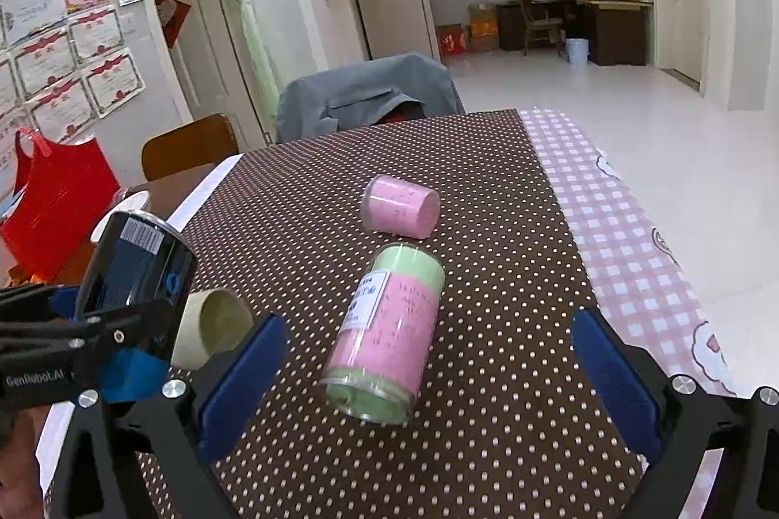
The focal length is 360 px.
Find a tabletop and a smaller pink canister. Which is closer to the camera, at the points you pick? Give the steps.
Tabletop: pixel (485, 462), depth ≈ 19.5 cm
Smaller pink canister: pixel (402, 206), depth ≈ 36.8 cm
Depths: 19.5 < 36.8
Answer: tabletop
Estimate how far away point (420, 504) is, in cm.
17.6
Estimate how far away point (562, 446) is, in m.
0.191
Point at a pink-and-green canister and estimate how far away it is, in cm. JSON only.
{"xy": [385, 329], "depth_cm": 23.3}
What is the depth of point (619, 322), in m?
0.259
